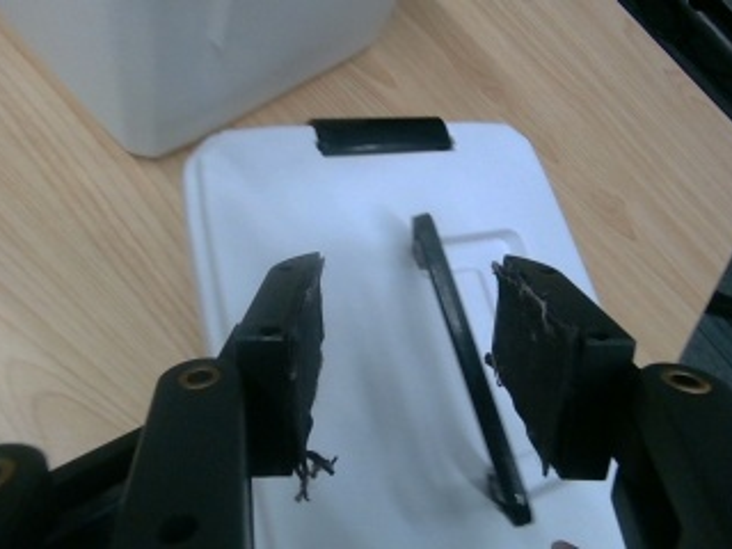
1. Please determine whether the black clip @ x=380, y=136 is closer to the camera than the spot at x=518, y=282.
No
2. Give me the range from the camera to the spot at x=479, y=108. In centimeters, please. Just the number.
30
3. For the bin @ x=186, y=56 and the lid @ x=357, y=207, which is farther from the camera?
lid
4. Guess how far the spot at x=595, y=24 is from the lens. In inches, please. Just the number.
15
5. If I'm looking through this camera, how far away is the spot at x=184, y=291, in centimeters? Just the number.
20
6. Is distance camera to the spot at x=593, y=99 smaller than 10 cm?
No
